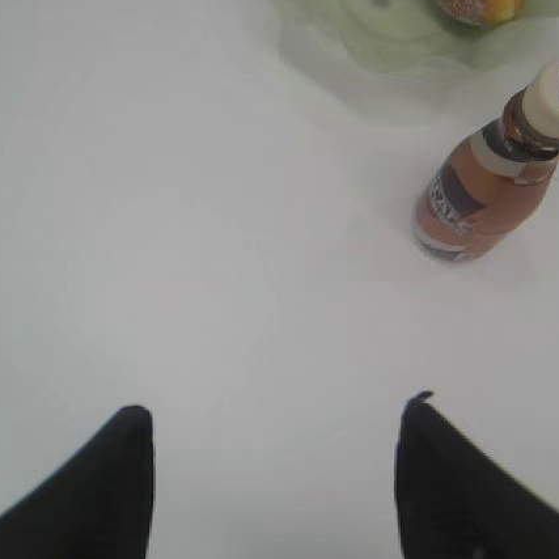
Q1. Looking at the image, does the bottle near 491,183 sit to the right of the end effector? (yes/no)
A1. Yes

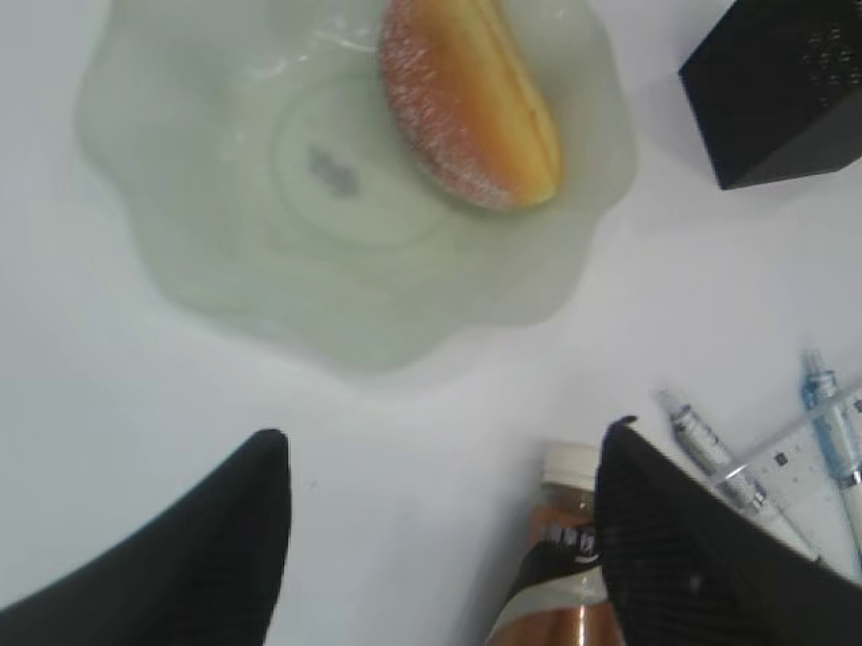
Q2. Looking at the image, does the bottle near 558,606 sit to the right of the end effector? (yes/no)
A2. Yes

